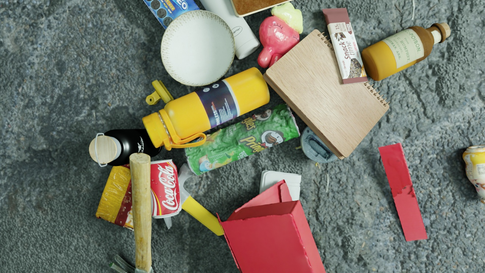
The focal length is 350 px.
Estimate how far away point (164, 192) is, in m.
0.636
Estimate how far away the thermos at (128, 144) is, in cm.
61.4
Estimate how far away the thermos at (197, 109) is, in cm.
64.5
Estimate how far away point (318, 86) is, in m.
0.644
